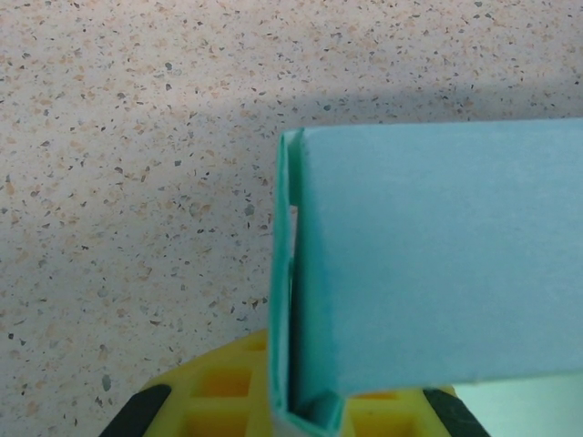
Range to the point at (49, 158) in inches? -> 6.1
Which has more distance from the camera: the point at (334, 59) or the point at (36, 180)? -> point at (334, 59)
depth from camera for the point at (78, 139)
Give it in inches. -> 6.3
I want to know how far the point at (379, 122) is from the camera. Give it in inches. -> 6.7
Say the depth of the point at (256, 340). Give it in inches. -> 3.3
